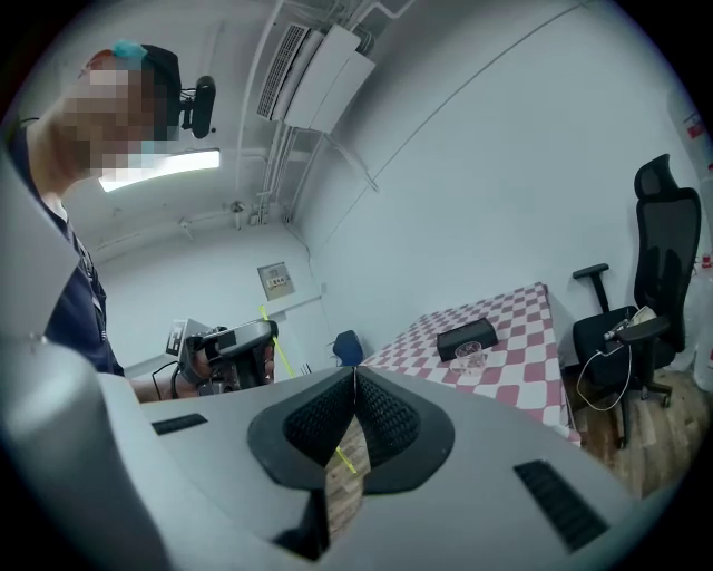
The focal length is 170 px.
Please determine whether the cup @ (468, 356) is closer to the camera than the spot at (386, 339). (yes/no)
yes

